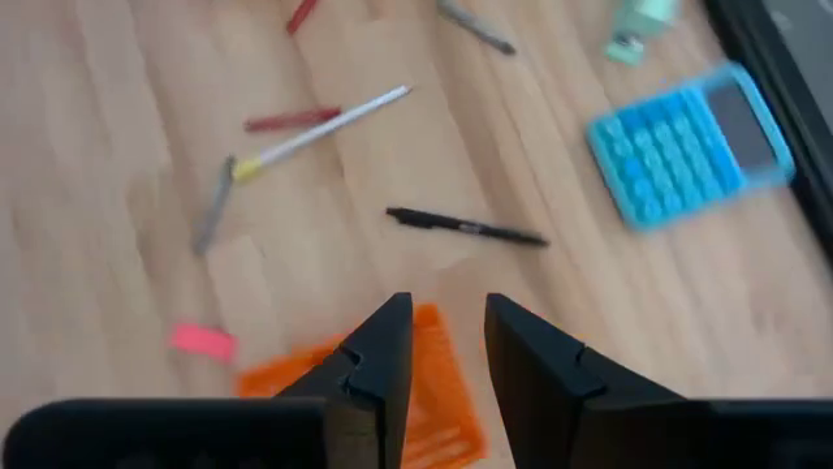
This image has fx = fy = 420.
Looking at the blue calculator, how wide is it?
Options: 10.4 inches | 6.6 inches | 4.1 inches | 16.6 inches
4.1 inches
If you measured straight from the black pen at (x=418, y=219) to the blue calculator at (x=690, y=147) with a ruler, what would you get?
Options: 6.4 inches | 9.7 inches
9.7 inches
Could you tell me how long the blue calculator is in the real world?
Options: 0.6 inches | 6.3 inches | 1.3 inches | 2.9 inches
6.3 inches
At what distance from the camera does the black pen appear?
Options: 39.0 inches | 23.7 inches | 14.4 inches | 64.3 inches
14.4 inches
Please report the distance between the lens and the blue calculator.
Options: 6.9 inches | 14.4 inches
14.4 inches
